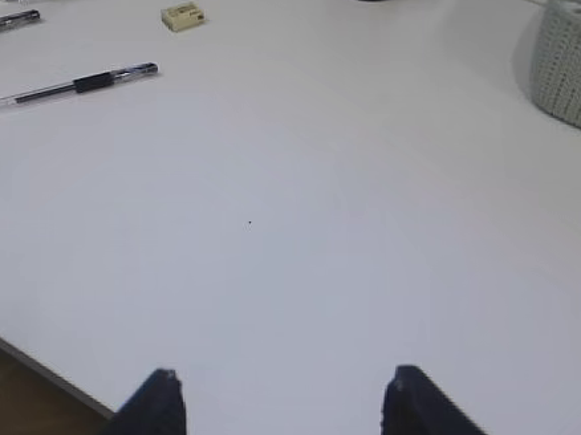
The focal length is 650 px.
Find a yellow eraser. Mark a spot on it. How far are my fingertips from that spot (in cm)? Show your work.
Where the fingertips would meet: at (280, 385), depth ~ 12.1 cm
Yellow eraser: at (182, 16), depth ~ 58.9 cm
Forward = object depth - fingertip depth = 58.9 - 12.1 = 46.8 cm
Right of the fingertips ~ -9.3 cm
Down from the fingertips ~ -23.5 cm
Distance = sqrt(forward**2 + right**2 + down**2) = sqrt(46.8**2 + (-9.3)**2 + (-23.5)**2) = 53.2 cm
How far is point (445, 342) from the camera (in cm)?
39.5
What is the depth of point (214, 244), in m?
0.434
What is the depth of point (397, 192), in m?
0.475
